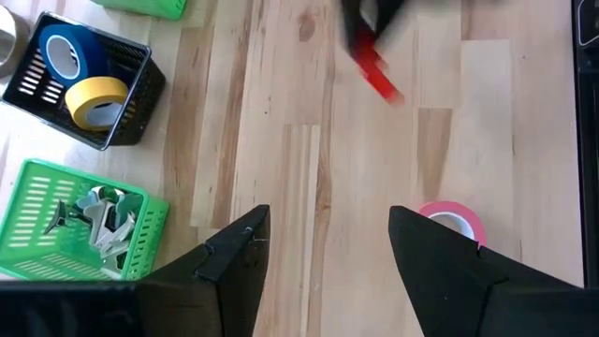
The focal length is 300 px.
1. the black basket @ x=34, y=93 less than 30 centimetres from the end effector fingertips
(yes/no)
No.
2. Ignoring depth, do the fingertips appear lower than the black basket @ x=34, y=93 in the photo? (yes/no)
Yes.
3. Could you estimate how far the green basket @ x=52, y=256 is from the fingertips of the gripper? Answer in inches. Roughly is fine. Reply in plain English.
The Euclidean distance from the gripper fingertips to the green basket @ x=52, y=256 is 14 inches.
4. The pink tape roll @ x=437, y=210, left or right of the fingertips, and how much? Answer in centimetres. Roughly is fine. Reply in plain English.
Lining my fingers up with the pink tape roll @ x=437, y=210 takes a sideways move of 10 centimetres right.
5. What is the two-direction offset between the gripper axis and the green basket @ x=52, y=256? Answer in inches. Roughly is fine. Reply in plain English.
The sideways and vertical offset from the gripper's axis to the green basket @ x=52, y=256 is 11 inches left and 6 inches down.
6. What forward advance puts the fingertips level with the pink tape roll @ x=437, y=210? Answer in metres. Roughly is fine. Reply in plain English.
For the fingertips to be even with the pink tape roll @ x=437, y=210, the arm must advance 0.13 metres.
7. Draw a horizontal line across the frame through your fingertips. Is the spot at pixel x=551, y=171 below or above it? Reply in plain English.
The spot at pixel x=551, y=171 appears above the fingertips in the frame.
